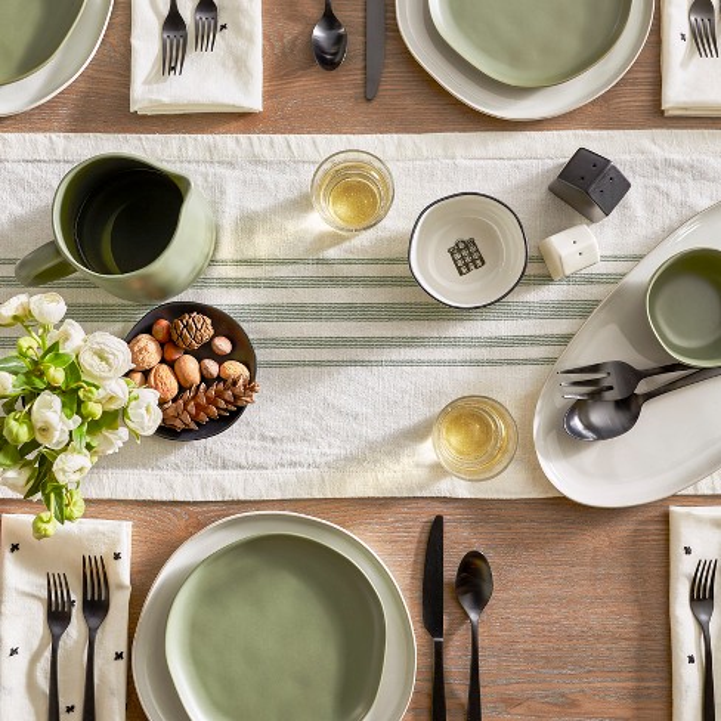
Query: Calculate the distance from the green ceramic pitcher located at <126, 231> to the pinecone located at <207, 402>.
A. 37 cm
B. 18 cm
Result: B. 18 cm
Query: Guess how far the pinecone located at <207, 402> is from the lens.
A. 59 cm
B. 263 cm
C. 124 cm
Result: C. 124 cm
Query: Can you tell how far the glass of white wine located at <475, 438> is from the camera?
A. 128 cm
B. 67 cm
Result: A. 128 cm
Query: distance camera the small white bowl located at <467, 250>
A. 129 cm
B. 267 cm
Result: A. 129 cm
